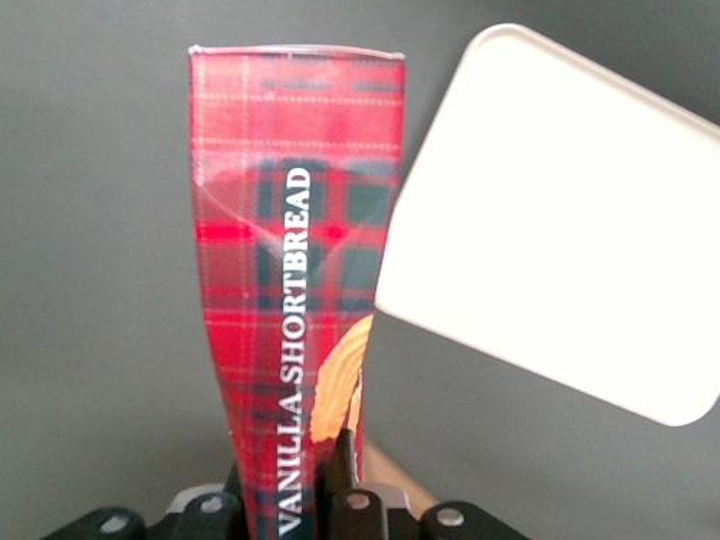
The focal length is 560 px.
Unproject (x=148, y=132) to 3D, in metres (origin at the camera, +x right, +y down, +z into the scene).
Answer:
(-0.176, -0.114, 0.457)

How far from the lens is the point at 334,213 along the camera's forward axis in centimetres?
9.8

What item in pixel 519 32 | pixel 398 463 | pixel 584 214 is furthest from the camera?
pixel 398 463

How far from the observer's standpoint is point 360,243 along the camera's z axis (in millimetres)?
100

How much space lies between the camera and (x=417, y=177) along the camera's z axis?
0.491m

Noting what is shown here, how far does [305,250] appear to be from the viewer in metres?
0.098

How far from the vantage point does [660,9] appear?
48.4cm

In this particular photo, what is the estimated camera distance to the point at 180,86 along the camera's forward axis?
452 mm

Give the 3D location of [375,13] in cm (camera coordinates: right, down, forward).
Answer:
(1.3, -21.0, 45.8)

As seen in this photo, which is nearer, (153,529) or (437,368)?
(153,529)

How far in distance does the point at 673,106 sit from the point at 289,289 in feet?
1.693

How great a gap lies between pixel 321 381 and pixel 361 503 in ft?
0.100

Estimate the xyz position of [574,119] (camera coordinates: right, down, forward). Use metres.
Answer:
(0.187, -0.131, 0.496)

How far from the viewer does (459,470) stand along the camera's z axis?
568 millimetres

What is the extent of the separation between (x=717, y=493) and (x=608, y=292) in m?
0.274

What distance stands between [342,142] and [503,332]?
1.538 ft

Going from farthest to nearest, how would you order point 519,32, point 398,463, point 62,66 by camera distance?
point 398,463
point 519,32
point 62,66

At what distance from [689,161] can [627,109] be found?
0.079 meters

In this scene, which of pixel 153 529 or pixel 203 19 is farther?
pixel 203 19

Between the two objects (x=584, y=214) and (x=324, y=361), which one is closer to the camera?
(x=324, y=361)

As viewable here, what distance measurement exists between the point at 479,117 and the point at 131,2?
0.299 meters

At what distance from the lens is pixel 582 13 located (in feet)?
1.566

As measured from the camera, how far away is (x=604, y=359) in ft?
1.824
